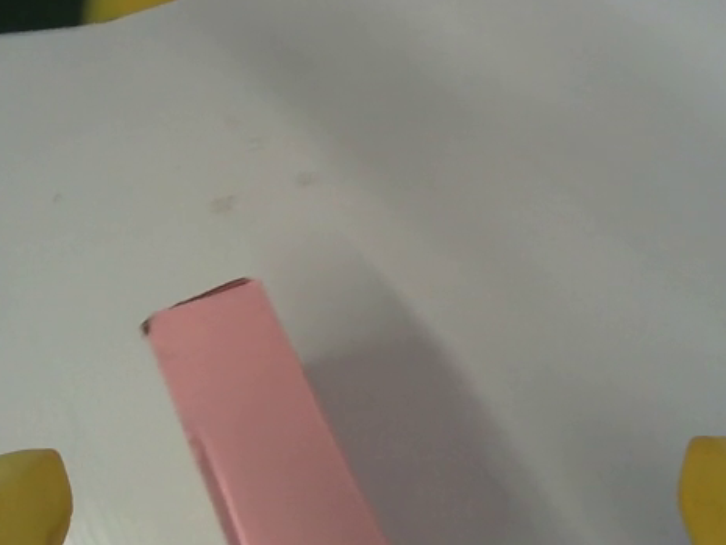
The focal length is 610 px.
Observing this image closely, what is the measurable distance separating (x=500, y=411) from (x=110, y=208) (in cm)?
25.3

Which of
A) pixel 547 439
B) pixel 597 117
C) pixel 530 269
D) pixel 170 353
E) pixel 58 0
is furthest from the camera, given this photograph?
pixel 597 117

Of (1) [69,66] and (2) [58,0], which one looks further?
(1) [69,66]

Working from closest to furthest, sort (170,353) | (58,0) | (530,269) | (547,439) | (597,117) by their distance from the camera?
(58,0), (170,353), (547,439), (530,269), (597,117)

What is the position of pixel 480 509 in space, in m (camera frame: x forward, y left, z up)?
(0.269, -0.051, -0.102)

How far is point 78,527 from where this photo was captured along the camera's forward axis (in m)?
0.28

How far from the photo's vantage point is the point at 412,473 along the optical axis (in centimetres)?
27.9

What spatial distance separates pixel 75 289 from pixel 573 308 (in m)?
0.27

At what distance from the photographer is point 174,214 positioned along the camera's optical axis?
1.179 feet

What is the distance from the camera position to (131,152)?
1.266 ft

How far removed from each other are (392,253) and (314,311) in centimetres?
5.2

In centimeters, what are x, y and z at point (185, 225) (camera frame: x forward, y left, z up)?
(35.5, 10.4, 2.8)

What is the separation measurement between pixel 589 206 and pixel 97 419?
0.28 meters

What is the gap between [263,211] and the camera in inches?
13.93

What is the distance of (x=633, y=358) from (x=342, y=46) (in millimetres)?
270

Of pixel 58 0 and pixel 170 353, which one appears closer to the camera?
pixel 58 0

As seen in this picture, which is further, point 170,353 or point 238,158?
point 238,158

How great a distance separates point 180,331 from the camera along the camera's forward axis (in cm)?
21.2

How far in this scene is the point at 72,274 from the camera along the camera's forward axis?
347 millimetres

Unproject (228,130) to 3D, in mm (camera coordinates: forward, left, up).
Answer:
(386, 86, 91)

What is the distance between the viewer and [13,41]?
452 millimetres

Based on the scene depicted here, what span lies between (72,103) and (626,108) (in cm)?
36.5

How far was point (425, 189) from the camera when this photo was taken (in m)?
0.35
